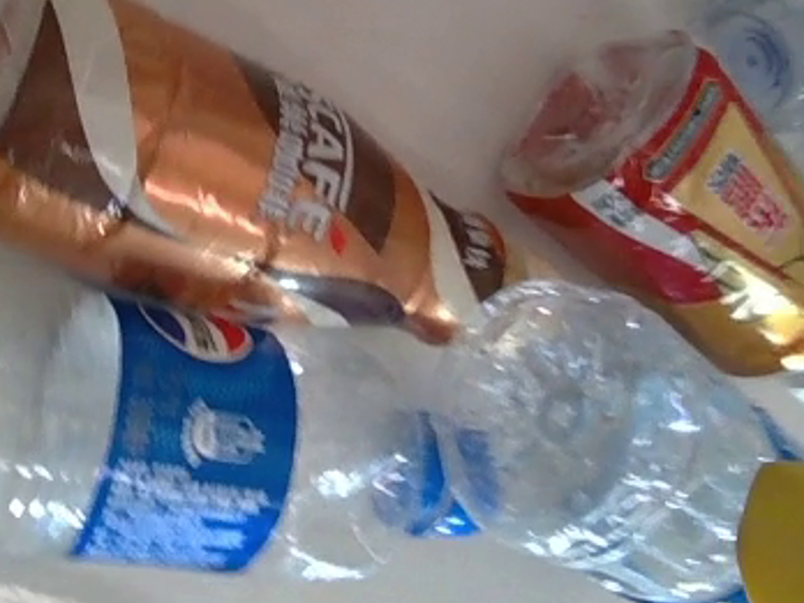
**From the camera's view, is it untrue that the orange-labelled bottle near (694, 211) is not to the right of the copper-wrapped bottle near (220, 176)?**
Yes

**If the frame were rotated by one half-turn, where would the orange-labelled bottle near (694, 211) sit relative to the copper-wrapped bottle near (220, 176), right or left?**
Left

